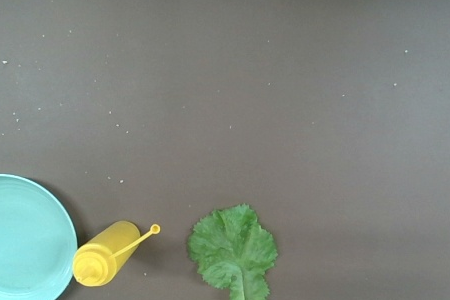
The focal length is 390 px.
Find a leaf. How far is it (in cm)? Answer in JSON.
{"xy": [234, 251], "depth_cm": 54.3}
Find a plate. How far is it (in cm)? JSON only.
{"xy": [5, 239], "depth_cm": 54.4}
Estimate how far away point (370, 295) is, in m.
0.563
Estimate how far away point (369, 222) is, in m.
0.550
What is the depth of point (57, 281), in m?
0.538
